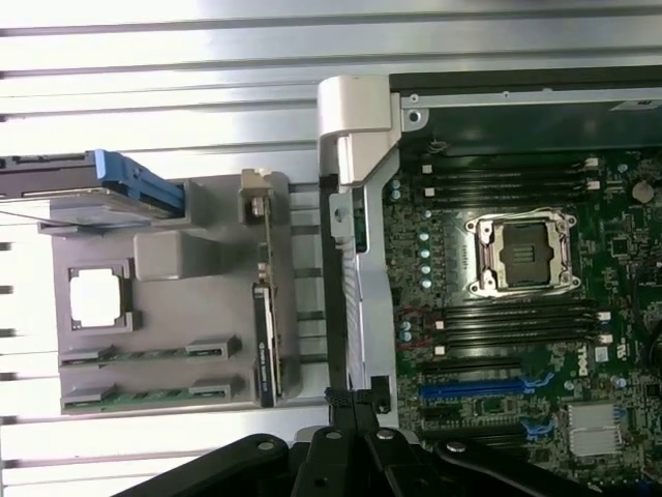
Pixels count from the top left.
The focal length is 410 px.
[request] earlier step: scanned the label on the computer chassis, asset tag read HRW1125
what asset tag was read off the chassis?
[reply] the chassis asset tag was HRW1125.
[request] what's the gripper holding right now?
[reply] nothing that can be seen
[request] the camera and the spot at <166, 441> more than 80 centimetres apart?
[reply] no
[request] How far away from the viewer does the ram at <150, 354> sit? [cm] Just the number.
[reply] 35.7
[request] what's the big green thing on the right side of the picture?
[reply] a computer motherboard
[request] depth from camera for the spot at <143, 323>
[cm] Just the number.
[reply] 36.7
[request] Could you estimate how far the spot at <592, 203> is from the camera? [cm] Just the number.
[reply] 37.0
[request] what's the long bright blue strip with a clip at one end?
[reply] an expansion card slot
